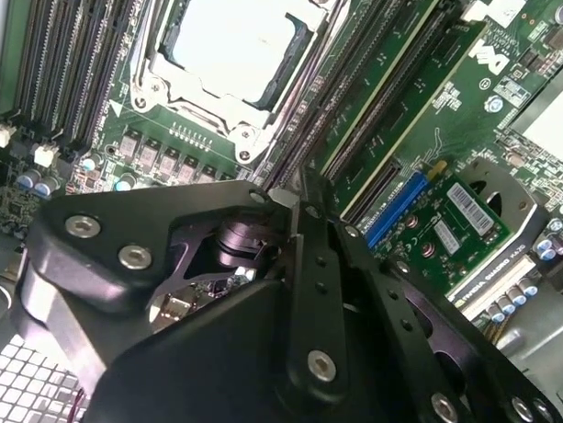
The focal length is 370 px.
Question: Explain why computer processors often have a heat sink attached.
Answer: A heat sink draws heat away from the processor so it doesn't overheat.

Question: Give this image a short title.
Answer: Gripper above a computer motherboard

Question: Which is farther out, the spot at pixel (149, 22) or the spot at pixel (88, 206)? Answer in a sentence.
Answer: When the spot at pixel (149, 22) and the spot at pixel (88, 206) are compared by camera distance, the farther is the spot at pixel (149, 22).

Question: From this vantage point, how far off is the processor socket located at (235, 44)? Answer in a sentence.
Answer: The processor socket located at (235, 44) lies at roughly 15.4 cm from the camera.

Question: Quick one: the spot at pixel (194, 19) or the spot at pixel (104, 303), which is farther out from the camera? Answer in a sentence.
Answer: Of the spot at pixel (104, 303) and the spot at pixel (194, 19), the one with the larger depth is the spot at pixel (194, 19).

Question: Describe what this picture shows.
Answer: A black robotic gripper reaches over a green computer motherboard with memory slots, a processor socket and an expansion card fitted.

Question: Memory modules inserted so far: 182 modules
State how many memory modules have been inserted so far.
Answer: So far, 182 memory modules have been inserted.

